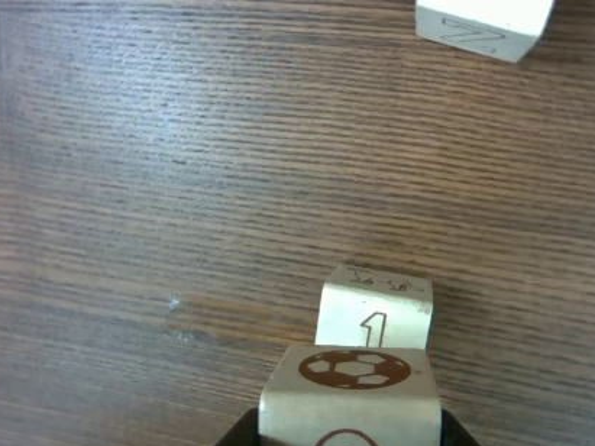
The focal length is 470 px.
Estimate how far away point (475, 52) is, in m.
0.139
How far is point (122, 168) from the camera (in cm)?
16.4
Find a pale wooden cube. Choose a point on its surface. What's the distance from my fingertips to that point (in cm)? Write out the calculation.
Where the fingertips would meet: pixel (349, 431), depth ≈ 9.5 cm
Pale wooden cube: pixel (349, 407), depth ≈ 7.9 cm
Ahead = object depth - fingertip depth = 7.9 - 9.5 = -1.6 cm
Right of the fingertips ≈ 0.0 cm
Down from the fingertips ≈ -1.0 cm
Straight-line distance = √(ahead² + right² + down²) = √((-1.6)² + 0.0² + (-1.0)²) = 1.9 cm
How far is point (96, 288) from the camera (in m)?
0.175
